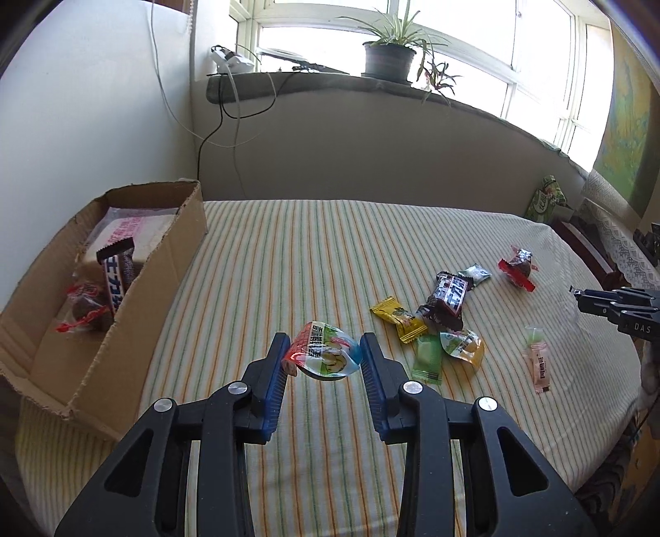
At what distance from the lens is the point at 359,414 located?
0.473ft

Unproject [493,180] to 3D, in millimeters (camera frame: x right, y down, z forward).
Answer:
(567, -314, 672)

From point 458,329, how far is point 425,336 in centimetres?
2.8

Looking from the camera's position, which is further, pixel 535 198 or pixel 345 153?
pixel 535 198

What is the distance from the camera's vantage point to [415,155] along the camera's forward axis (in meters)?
0.613

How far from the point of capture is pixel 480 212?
1.249 ft

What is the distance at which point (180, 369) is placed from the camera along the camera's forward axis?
0.504 feet

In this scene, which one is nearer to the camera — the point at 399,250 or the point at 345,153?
the point at 399,250

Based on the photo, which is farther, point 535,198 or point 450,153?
point 535,198

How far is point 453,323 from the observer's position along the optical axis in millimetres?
186

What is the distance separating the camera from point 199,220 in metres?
0.246

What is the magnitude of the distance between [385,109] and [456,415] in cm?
66.5

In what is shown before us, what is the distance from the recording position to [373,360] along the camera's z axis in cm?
9.6

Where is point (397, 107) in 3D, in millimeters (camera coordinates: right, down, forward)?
(184, -424, 527)

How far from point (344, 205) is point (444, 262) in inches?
6.00

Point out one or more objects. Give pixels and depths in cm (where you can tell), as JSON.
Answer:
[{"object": "yellow candy", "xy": [398, 320], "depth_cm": 19.2}, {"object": "green sachet", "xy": [429, 357], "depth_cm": 17.4}, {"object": "cardboard box", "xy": [173, 256], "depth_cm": 18.9}, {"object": "clear jelly cup", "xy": [326, 355]}, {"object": "striped desk", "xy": [314, 248], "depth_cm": 26.7}, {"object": "chocolate bar", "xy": [118, 281], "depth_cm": 15.3}]

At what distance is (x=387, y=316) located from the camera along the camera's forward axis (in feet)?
0.652

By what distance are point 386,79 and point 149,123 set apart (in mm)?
565
